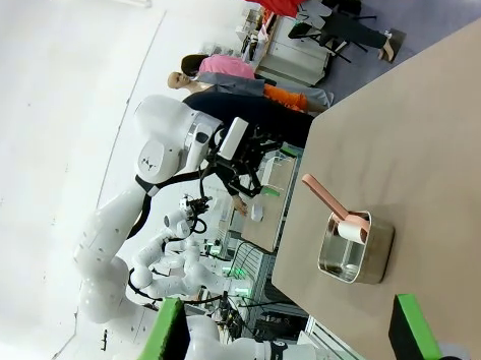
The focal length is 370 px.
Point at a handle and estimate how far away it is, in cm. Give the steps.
Pixel: (316, 188)
Opposite edges: (304, 175), (346, 218)
Size in the image = √((346 - 304)² + (218 - 175)²) = 60 px
Actual size ≈ 11.0 cm
Distance from the camera = focal length × actual size / size in the image = 370 × 11.0 / 60 = 67.8 cm
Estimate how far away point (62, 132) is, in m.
3.453
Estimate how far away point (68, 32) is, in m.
3.357
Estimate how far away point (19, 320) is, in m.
3.370
